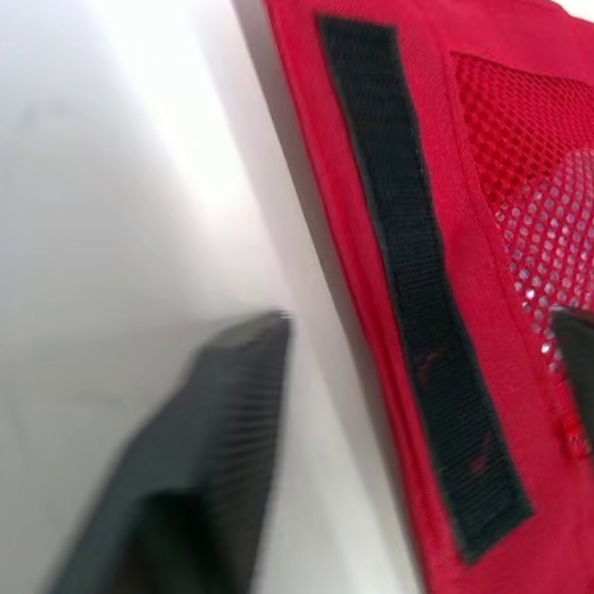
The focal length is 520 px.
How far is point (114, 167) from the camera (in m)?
0.09
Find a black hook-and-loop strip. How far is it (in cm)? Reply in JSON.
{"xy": [420, 302], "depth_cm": 11.2}
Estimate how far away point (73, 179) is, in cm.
8.8
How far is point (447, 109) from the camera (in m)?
0.13
